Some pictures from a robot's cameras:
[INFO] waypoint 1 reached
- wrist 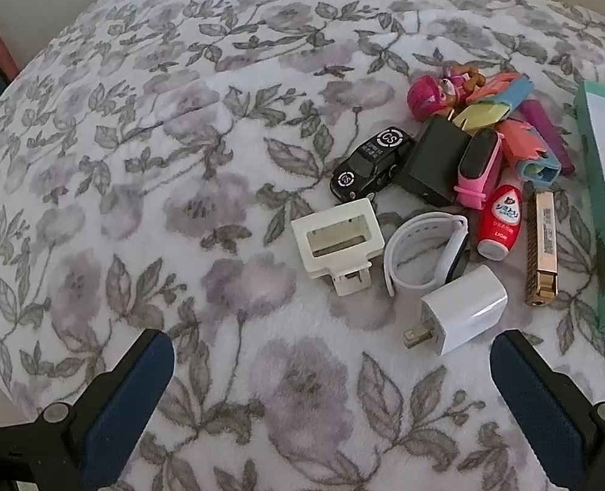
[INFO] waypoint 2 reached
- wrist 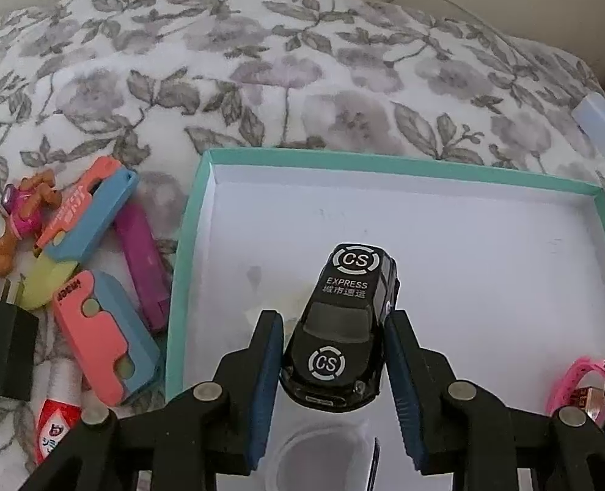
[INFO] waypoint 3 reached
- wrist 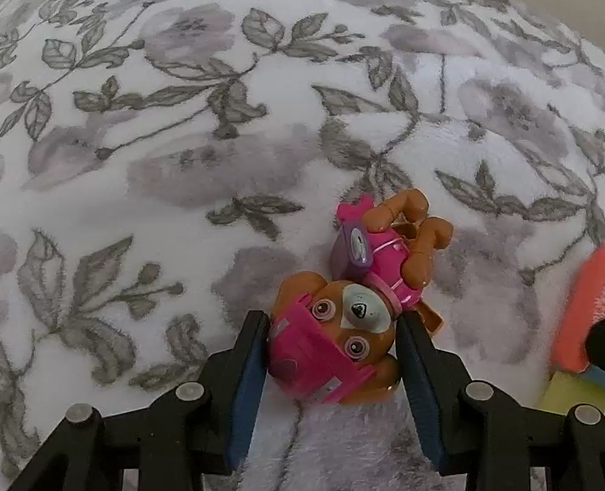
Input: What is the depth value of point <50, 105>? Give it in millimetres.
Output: Roughly 175 millimetres from the viewpoint.
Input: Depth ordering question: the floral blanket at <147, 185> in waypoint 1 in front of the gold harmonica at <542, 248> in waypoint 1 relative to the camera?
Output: nope
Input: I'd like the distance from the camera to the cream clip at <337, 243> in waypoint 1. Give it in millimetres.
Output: Roughly 244 millimetres.
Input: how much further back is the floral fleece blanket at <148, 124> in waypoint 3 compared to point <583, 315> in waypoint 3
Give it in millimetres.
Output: 46 millimetres farther.
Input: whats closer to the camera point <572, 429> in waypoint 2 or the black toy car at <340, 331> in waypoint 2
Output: Point <572, 429> in waypoint 2 is closer.
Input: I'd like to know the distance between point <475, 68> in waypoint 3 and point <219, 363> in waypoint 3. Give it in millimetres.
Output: Best guess: 219 millimetres.
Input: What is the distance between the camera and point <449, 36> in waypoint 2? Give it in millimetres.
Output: Somewhere near 333 millimetres.
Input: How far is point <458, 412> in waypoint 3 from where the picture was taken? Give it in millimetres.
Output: Its depth is about 74 millimetres.
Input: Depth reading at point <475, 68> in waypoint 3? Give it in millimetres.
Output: I'd estimate 199 millimetres.
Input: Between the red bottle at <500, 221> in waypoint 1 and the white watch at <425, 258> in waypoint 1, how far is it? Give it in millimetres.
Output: That's roughly 56 millimetres.
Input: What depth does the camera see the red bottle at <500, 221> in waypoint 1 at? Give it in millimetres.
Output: The camera is 221 millimetres from the red bottle at <500, 221> in waypoint 1.
